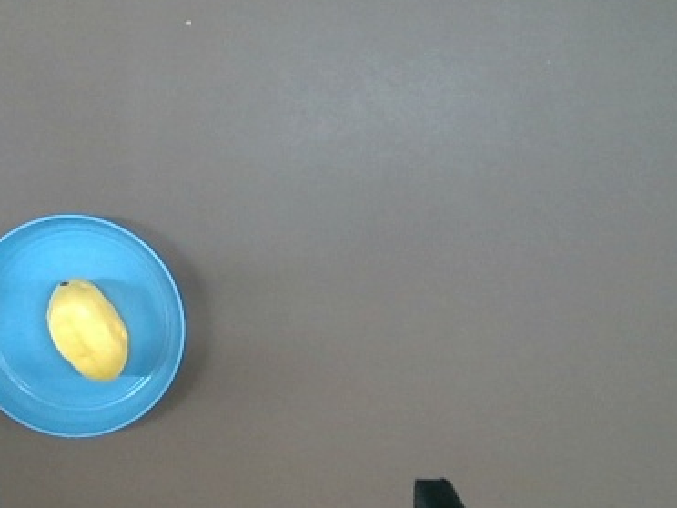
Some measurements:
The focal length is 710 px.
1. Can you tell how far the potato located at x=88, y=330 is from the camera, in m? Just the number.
0.57
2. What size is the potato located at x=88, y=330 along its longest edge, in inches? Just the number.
3
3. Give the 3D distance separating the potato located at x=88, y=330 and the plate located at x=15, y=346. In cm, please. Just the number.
10
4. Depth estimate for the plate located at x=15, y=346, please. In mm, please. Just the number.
630
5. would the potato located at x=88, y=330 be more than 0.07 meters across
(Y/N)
N
